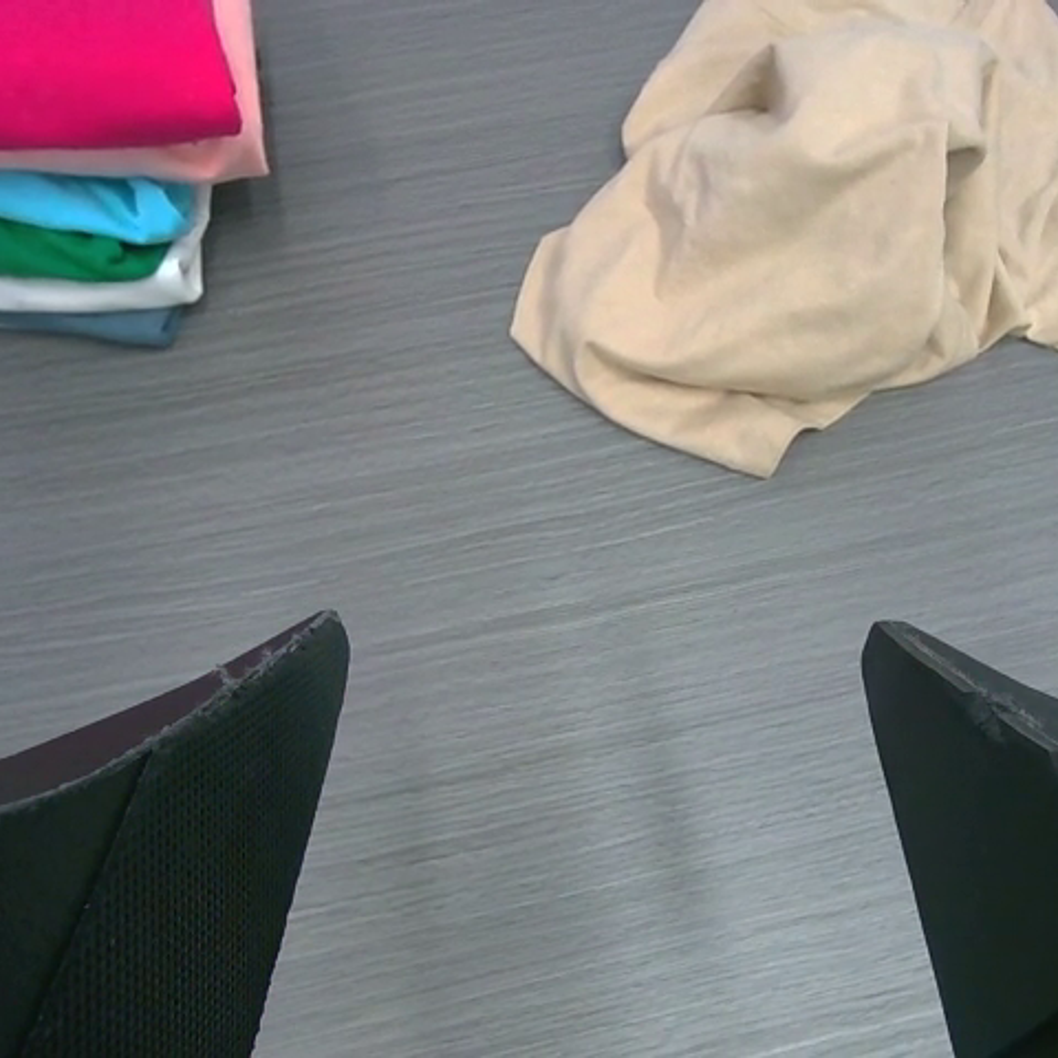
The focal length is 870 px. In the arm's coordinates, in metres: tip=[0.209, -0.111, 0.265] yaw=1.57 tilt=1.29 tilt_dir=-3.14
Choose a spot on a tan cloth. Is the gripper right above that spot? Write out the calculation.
Tan cloth: pixel (867, 188)
Going straight down, the gripper lands at: (620, 805)
Offset right in the image ≈ 0.114 m
Offset up in the image ≈ 0.262 m
Image right, in the arm's axes = (cos(yaw), sin(yaw)) = (cos(1.57), sin(1.57)) = (0.001, 1.000)
Image up, in the arm's axes = (-sin(yaw), cos(yaw)) = (-1.000, 0.001)
Move = offset right * image right + offset up * image up = 0.114 * (0.001, 1.000) + 0.262 * (-1.000, 0.001) = (-0.262, 0.114) m
Target = tip + move = (0.209, -0.111) + (-0.262, 0.114) = (-0.053, 0.003) m
Length of the move = sqrt((-0.262)^2 + 0.114^2) = 0.286 m
Lined up (within 0.02 m)? 0.286 >= 0.02, so no
